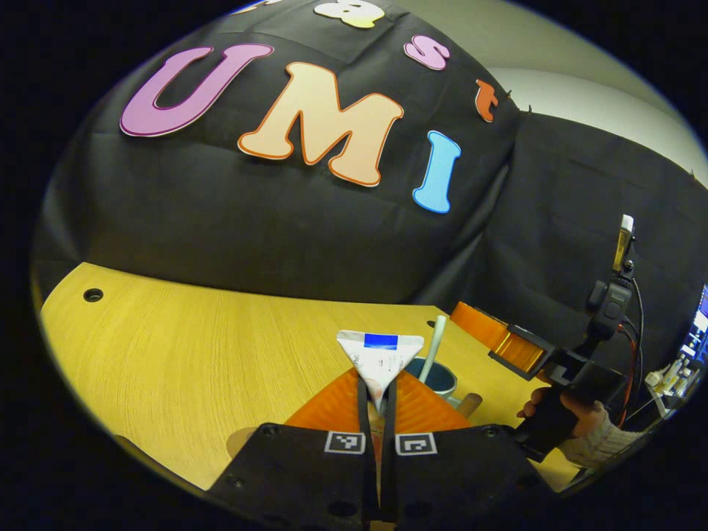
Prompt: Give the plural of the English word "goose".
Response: The plural of "goose" is "geese".

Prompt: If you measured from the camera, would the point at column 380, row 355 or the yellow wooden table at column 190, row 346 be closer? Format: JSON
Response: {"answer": "point at column 380, row 355"}

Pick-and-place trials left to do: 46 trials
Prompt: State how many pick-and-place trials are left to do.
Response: There are 46 trials left to do.

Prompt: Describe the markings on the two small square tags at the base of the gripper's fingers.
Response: Black-and-white blocky marker patterns

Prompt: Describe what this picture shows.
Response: A gripper with orange fingers holds a white, tapered item with a blue patch over a wooden table, with a cup behind it, another gripper held by a hand on the right, and colourful letters on a black cloth backdrop.

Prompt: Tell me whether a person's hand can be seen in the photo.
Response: Yes, a hand is visible at the lower right.

